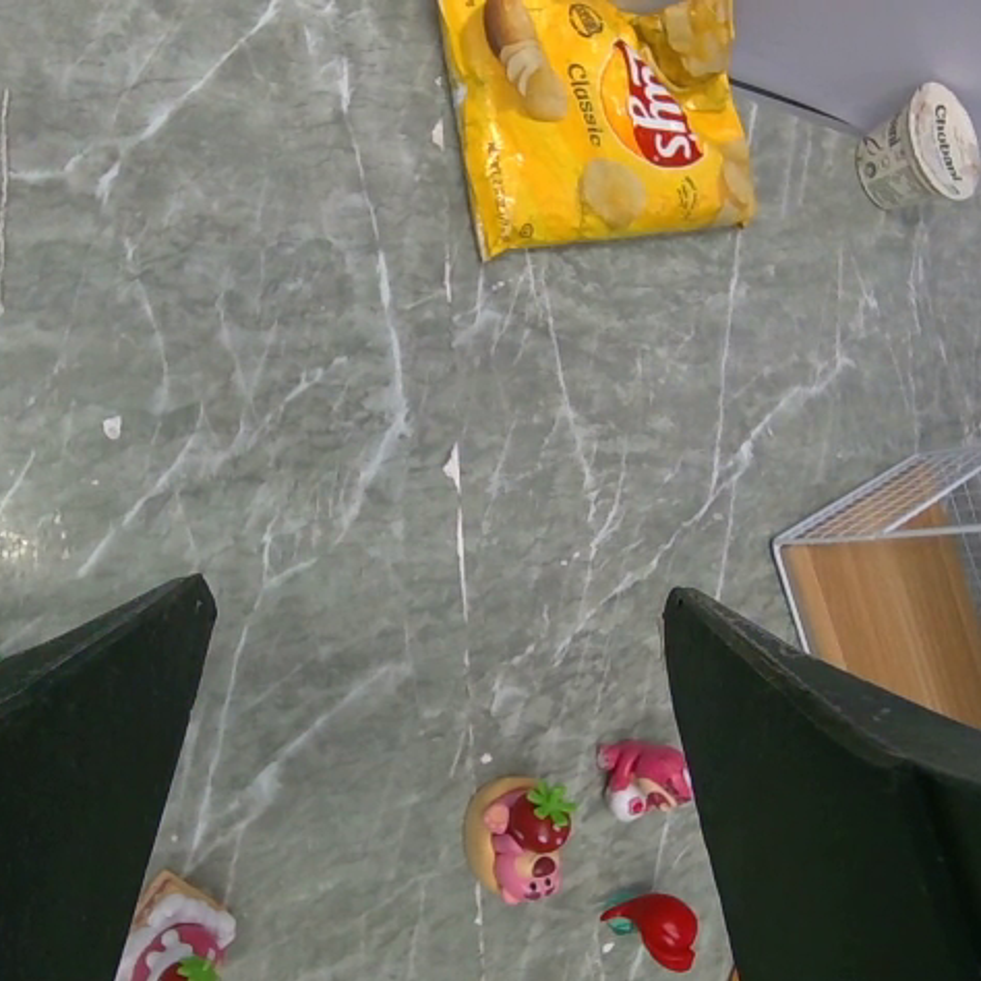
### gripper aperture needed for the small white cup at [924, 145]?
Approx. 9.4 cm.

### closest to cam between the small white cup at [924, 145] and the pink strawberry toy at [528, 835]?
The pink strawberry toy.

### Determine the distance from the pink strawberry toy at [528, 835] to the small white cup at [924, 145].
Approx. 59.4 cm.

